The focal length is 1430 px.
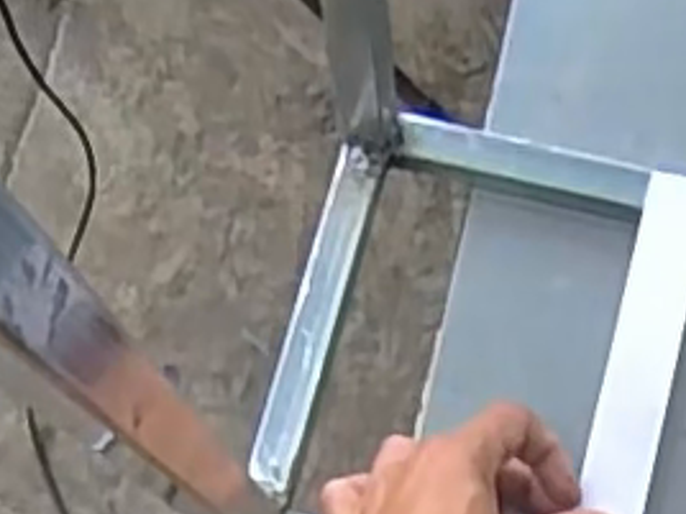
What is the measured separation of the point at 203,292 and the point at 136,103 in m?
0.215

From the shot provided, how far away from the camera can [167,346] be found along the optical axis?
4.762 feet

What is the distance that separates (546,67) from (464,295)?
0.385 feet

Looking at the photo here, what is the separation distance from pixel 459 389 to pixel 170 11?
99.0 cm

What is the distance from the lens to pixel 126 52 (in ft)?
5.018

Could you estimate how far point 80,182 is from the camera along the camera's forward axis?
1.478 meters

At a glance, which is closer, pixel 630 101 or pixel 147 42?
pixel 630 101

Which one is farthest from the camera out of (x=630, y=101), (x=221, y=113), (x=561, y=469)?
(x=221, y=113)

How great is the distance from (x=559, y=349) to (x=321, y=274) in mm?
113

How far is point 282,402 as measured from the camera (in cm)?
61.4

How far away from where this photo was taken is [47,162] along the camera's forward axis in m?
1.502

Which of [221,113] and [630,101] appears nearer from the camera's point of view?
[630,101]

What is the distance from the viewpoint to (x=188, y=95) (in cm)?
151.2

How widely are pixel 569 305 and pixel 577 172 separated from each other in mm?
60

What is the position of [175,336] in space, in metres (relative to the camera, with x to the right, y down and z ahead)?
(-0.169, 0.080, 1.456)

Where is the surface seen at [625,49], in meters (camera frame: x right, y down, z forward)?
(0.133, -0.098, 0.667)

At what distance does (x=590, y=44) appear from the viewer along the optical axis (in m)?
0.668

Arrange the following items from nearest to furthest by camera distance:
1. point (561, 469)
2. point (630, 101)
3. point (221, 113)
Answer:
point (561, 469) < point (630, 101) < point (221, 113)

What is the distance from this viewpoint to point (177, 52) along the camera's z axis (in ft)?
5.016

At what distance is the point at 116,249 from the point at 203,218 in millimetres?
93

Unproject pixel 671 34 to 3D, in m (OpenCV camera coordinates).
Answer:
(0.155, -0.105, 0.668)

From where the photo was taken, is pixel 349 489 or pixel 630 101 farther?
pixel 630 101

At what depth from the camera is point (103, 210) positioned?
146.6 cm
